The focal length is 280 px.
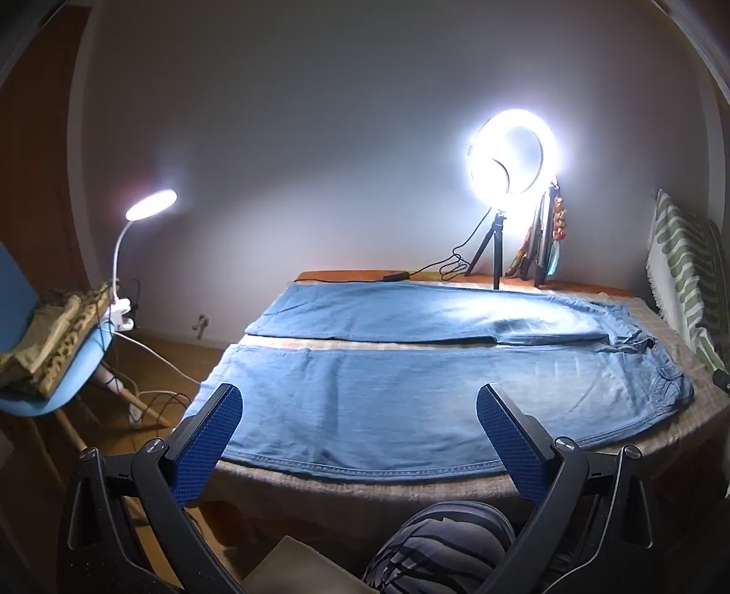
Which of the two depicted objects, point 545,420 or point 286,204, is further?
point 286,204

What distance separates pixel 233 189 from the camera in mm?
726

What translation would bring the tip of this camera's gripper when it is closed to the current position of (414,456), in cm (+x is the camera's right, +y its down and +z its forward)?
(6.1, 13.7, 15.2)

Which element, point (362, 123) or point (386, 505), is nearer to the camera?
point (386, 505)

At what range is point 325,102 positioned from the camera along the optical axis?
1.911 feet

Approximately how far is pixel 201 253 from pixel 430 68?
0.890 m

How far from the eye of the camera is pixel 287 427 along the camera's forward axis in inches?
12.62

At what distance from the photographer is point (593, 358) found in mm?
386

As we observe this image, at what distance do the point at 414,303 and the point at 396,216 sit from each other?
0.803 ft

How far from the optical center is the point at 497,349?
1.459 ft

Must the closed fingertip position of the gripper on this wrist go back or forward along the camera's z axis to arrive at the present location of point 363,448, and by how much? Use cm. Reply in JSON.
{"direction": "forward", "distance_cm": 16.6}

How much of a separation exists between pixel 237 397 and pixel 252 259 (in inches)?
31.15

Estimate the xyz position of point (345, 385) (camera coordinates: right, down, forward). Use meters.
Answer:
(-0.023, 0.116, 0.391)

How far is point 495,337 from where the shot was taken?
466 mm

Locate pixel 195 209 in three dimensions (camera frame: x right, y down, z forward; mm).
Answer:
(-542, -308, 771)

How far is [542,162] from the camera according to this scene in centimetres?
53.7

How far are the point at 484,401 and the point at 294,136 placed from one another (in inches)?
29.73

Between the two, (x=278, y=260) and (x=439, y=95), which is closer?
(x=439, y=95)

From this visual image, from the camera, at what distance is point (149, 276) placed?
92.2 cm

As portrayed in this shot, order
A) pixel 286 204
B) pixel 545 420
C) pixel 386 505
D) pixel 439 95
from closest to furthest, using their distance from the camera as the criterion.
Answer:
pixel 386 505 < pixel 545 420 < pixel 439 95 < pixel 286 204

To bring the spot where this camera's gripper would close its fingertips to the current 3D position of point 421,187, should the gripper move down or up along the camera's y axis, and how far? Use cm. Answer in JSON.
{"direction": "up", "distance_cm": 32.8}

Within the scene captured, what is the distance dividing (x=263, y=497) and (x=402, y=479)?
0.550 ft

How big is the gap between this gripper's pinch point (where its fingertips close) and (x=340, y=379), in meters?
0.283

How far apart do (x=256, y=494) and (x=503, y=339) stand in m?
0.467

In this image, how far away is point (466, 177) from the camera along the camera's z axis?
619 mm

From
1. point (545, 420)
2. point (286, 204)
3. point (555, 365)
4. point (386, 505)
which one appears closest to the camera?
point (386, 505)

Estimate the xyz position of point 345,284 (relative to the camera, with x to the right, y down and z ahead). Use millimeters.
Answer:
(-38, -48, 703)
